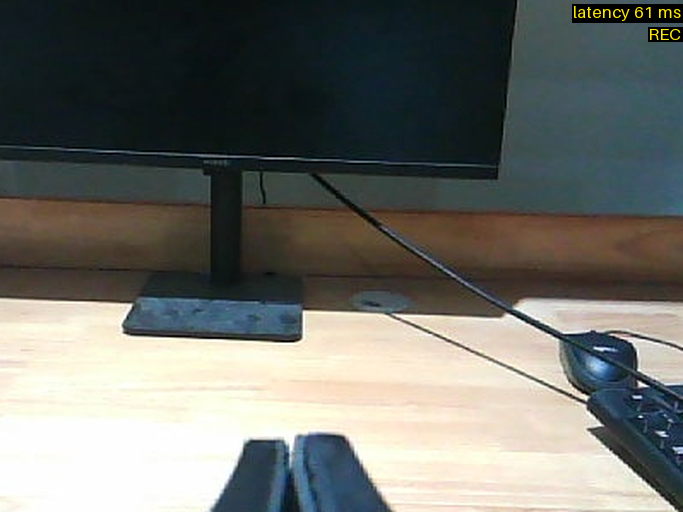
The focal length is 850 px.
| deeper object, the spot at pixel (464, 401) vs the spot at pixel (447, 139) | the spot at pixel (447, 139) |
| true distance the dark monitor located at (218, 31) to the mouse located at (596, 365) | 46.2 cm |
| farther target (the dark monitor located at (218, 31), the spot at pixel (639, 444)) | the dark monitor located at (218, 31) |
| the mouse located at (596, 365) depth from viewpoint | 76.5 cm |
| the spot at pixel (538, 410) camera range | 73.5 cm |
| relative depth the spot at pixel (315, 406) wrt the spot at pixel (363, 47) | -11.6 cm |
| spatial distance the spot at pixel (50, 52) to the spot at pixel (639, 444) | 61.0 cm |
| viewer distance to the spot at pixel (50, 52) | 78.7 cm |
